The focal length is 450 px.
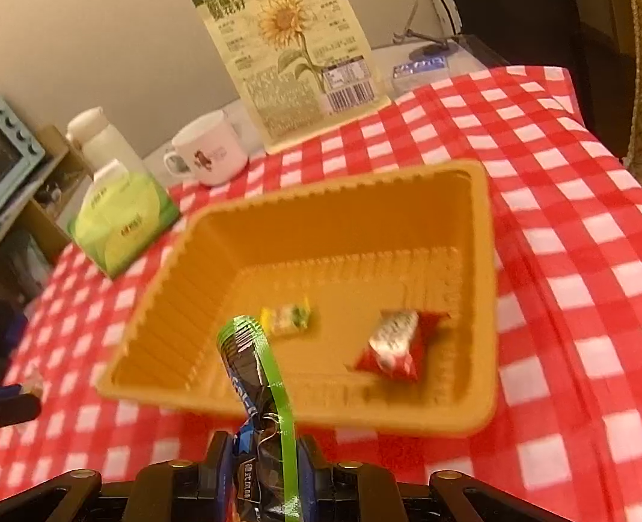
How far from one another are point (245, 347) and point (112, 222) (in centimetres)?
46.8

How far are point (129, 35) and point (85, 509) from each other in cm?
137.3

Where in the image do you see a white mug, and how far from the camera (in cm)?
[211,153], 57.9 cm

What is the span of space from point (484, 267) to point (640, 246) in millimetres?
160

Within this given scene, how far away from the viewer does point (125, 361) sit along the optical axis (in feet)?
1.035

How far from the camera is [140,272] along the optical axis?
1.752 feet

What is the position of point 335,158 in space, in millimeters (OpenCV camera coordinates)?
(19, -125, 540)

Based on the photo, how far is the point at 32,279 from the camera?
1203mm

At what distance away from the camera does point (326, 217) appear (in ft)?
1.260

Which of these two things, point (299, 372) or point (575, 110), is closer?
point (299, 372)

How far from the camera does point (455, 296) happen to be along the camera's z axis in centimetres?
32.3

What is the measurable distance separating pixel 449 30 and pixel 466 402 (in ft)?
3.583

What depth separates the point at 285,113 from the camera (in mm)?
599

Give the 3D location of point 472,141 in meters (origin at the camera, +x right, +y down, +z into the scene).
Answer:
(0.163, -0.131, 0.455)

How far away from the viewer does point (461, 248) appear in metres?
0.351

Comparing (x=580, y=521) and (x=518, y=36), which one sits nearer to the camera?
(x=580, y=521)

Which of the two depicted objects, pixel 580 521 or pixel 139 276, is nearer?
pixel 580 521

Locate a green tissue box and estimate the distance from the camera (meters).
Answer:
(124, 219), 0.538 meters

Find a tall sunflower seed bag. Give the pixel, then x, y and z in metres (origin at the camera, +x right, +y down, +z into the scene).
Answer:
[301,53], at (-0.019, -0.282, 0.566)

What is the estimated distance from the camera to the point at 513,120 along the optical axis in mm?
464
